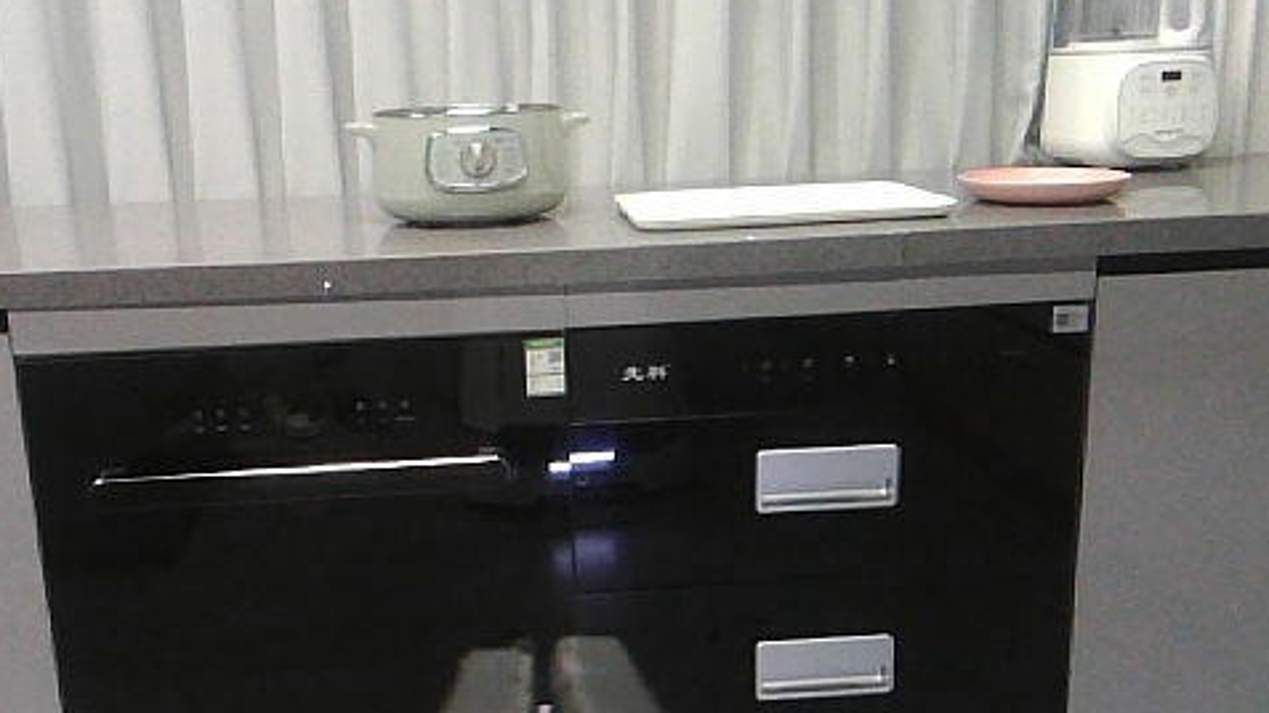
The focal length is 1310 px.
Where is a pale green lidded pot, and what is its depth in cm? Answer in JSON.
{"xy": [469, 166], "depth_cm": 152.2}
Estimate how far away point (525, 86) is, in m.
1.969
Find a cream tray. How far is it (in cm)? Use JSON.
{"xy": [788, 203], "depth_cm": 162.6}
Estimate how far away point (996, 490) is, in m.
1.508
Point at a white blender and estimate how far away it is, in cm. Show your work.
Pixel: (1131, 41)
Edges: (1050, 34), (1215, 36)
Size in the image = √((1215 - 1050)² + (36 - 34)²) = 165 px
Real size ≈ 22.5 cm
Distance = focal length · real size / size in the image = 1310 · 22.5 / 165 = 178.6 cm
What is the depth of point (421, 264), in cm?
138.9
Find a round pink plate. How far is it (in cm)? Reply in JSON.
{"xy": [1041, 187], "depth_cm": 153.5}
